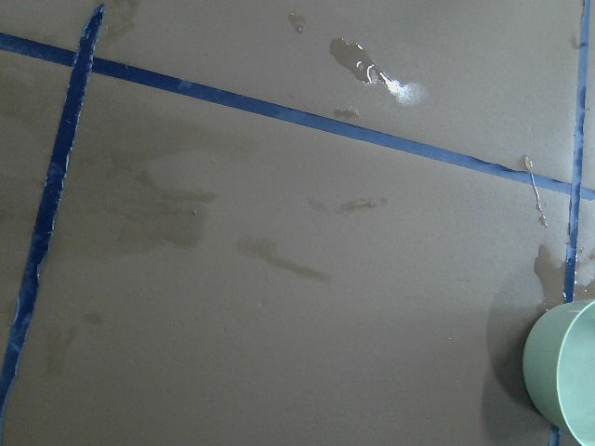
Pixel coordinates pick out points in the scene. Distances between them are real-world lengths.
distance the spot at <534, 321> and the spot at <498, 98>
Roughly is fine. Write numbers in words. Eighteen centimetres.
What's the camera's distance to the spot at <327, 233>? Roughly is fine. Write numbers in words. Thirty-one centimetres.
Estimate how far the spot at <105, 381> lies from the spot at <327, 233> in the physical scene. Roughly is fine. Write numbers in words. Seventeen centimetres.
